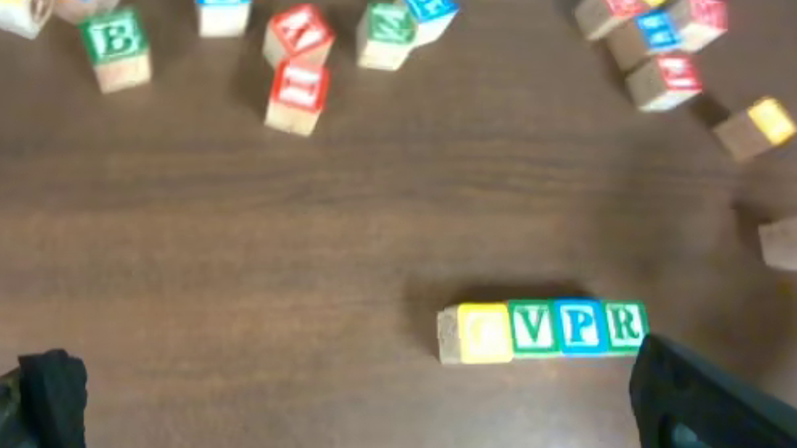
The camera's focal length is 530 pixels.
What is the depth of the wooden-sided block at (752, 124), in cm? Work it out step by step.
Real size ~ 3.1 cm
Edge pixels: (745, 112), (766, 148)
Size in the image = sqrt((766 - 745)**2 + (148 - 112)**2) = 42 px
Depth = focal length * real size / size in the image = 530 * 3.1 / 42 = 39.1 cm
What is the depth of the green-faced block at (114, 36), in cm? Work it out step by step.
Real size ~ 3.0 cm
Edge pixels: (86, 44), (140, 29)
Size in the image = sqrt((140 - 86)**2 + (44 - 29)**2) = 56 px
Depth = focal length * real size / size in the image = 530 * 3.0 / 56 = 28.4 cm
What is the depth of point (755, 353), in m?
0.354
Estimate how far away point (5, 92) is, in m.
0.299
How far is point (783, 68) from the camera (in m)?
0.463
